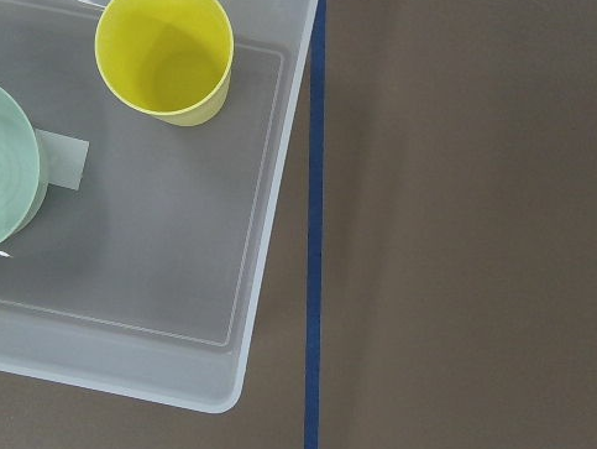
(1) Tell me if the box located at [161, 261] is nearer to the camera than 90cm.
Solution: yes
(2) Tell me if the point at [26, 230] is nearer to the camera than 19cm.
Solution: no
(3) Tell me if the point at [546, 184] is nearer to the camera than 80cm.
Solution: yes
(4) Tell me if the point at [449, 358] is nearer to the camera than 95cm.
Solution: yes
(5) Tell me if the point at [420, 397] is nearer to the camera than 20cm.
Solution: no
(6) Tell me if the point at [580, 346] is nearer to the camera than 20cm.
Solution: no
